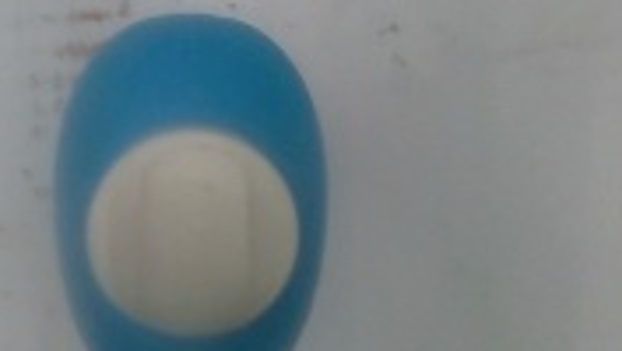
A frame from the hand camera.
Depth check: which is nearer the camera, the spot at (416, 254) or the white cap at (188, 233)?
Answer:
white cap at (188, 233)
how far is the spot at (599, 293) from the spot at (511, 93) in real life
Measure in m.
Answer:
0.094
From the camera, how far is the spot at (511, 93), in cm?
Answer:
31.4
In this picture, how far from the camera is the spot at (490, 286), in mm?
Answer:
326
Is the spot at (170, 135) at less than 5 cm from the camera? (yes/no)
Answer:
no
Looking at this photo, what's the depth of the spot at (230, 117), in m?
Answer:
0.128
